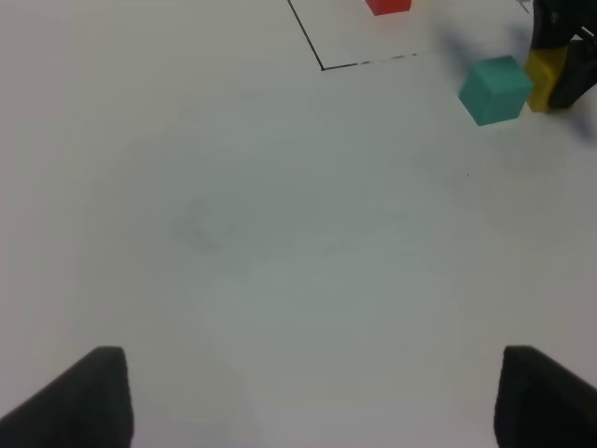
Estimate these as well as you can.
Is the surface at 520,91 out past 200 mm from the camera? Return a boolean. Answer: true
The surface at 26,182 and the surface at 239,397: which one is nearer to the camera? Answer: the surface at 239,397
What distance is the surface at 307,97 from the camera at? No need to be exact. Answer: 453 mm
